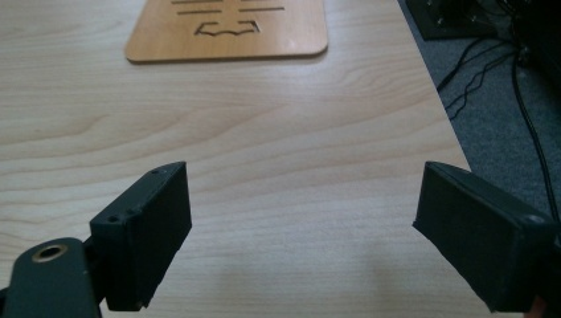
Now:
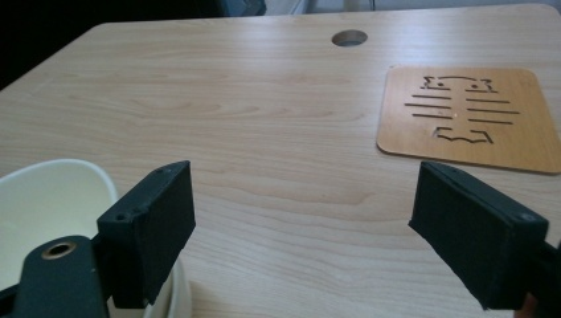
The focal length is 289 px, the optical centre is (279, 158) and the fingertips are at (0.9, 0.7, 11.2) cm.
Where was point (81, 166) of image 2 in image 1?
out of view
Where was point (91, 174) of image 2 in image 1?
out of view
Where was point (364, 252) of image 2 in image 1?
[74, 193]
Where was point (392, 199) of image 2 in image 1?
[129, 117]
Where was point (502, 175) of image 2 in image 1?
[263, 66]
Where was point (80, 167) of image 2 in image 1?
out of view
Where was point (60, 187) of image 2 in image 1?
out of view
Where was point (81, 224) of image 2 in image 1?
out of view
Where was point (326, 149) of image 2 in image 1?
[59, 71]
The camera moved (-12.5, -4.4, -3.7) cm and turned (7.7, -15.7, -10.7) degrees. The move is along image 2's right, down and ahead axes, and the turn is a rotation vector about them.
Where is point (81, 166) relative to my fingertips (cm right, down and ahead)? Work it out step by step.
Match in image 1: out of view, so can't triangulate
Estimated depth ≈ 13.9 cm
Right of the camera ≈ -9.7 cm
Down from the camera ≈ 0.4 cm
Offset = (right, down, depth) - fingertips = (-9.7, 0.4, 13.9) - (0.9, 0.7, 11.2) = (-10.6, -0.3, 2.7) cm
Between the fingers? no
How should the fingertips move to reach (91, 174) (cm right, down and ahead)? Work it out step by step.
Match in image 1: out of view, so can't triangulate
Estimated depth ≈ 13.8 cm
Right of the camera = (x - centre x) * depth / focal length = (91 - 279) * 13.8 / 289 = -9.0 cm
Down from the camera = (y - centre y) * depth / focal length = (174 - 158) * 13.8 / 289 = 0.8 cm
Offset = (right, down, depth) - fingertips = (-9.0, 0.8, 13.8) - (0.9, 0.7, 11.2) = (-9.9, 0.1, 2.6) cm
Between the fingers? no
